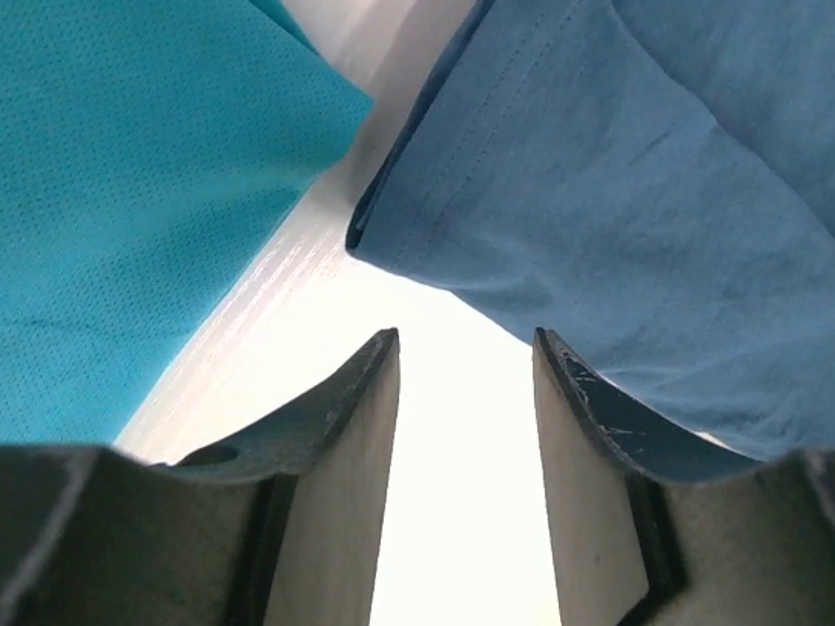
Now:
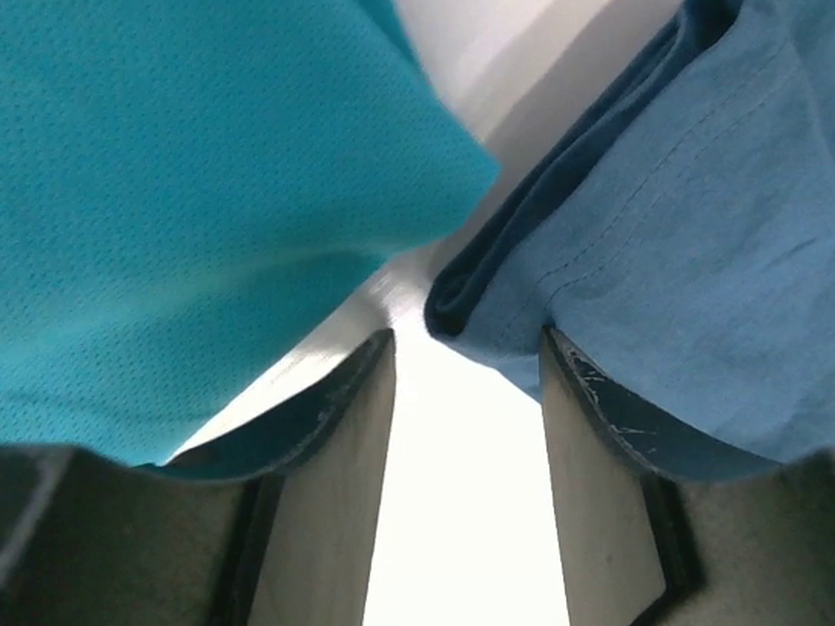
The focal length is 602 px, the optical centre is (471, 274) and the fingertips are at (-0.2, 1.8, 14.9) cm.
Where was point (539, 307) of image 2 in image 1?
[430, 222]
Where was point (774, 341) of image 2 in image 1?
[672, 236]
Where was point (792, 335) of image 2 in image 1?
[690, 229]
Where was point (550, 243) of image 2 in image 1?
[418, 161]
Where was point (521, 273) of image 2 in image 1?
[403, 192]
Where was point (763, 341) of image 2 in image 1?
[660, 237]
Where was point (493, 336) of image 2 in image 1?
[394, 251]
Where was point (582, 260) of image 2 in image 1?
[449, 172]
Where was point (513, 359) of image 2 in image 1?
[419, 270]
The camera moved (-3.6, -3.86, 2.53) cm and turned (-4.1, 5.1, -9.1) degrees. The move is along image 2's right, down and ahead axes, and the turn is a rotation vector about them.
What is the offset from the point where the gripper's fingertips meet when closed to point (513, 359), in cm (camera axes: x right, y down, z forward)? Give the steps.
In image 1: (419, 270)
Lens distortion: small
Corrected for the turn = (419, 270) rotated by (4.1, -5.1, 9.1) degrees = (369, 214)
Shift in y = 214 − 359 = -145 px
Pixels from centre = 214 − 274 = -60 px
Depth = (focal length × move down − pixels from centre × move ahead) / shift = (602 × (-3.86) − (-60) × 2.53) / (-145) = (-2323.72 − (-151.8)) / (-145) = -2171.92 / (-145) = 15.0 cm
Right of the camera = (x − centre x) × depth / focal length = (513 − 471) × 15.0 / 602 = 1.0 cm
Down from the camera = (y − centre y) × depth / focal length = (359 − 274) × 15.0 / 602 = 2.1 cm
Offset = (right, down, depth) − fingertips = (1.0, 2.1, 15.0) − (-0.2, 1.8, 14.9) = (1.2, 0.3, 0.1) cm
Would closing now pinch that exact spot? yes
